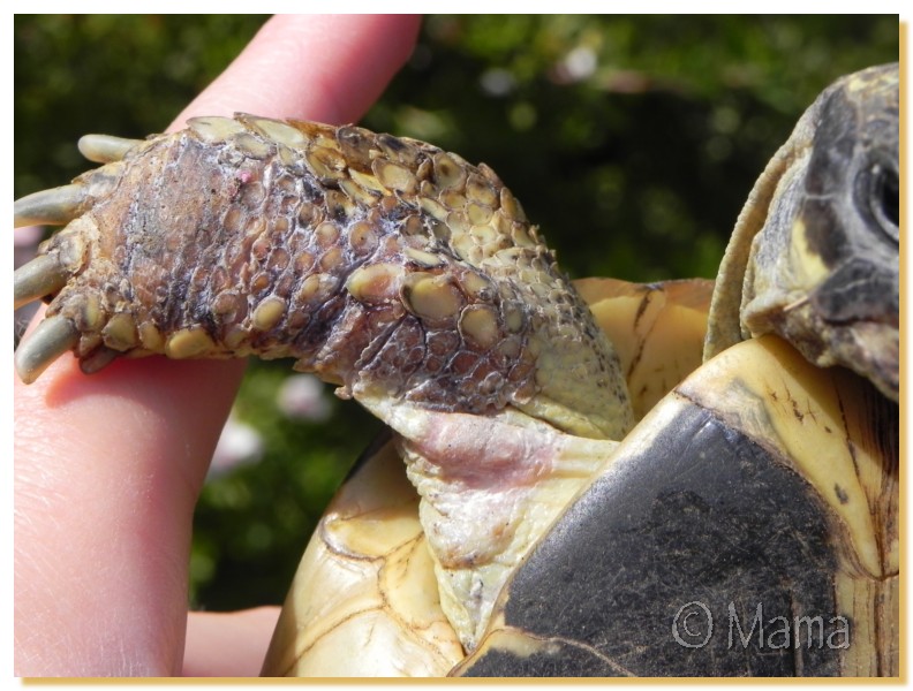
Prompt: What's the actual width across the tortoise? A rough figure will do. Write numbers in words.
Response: Eleven centimetres.

